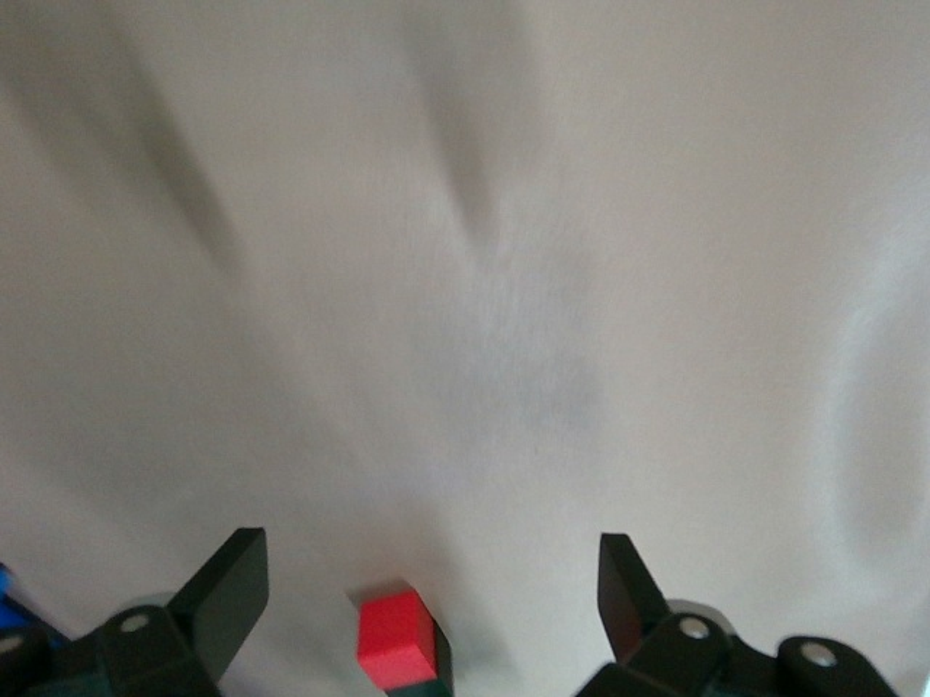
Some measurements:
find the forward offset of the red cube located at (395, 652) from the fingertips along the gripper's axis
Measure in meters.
0.109 meters
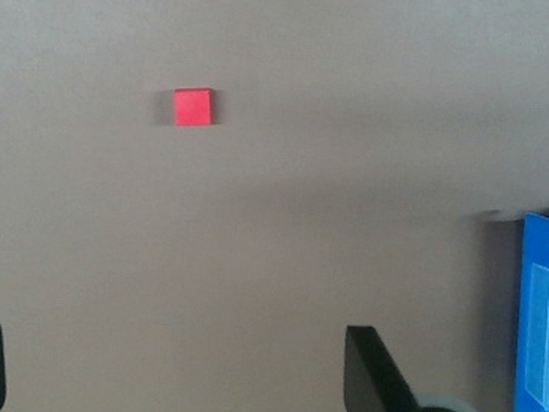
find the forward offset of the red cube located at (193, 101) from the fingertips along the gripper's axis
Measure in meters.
0.420 meters
